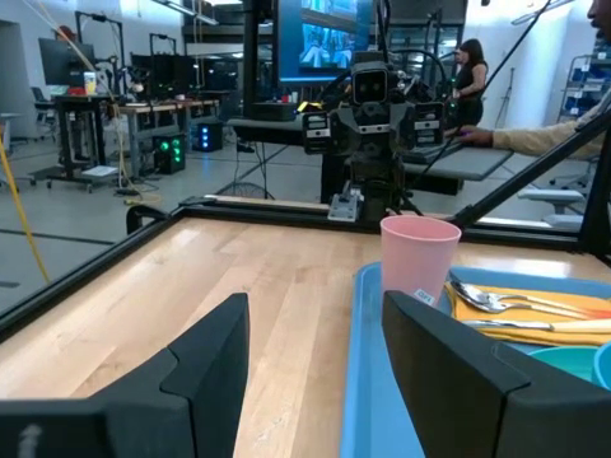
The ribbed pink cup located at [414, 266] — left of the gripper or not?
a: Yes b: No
b
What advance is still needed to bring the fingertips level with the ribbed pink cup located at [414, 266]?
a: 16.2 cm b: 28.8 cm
b
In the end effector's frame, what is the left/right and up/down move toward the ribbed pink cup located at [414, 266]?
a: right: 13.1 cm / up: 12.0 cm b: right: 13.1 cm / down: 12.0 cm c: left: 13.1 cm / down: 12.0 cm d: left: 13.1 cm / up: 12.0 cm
b
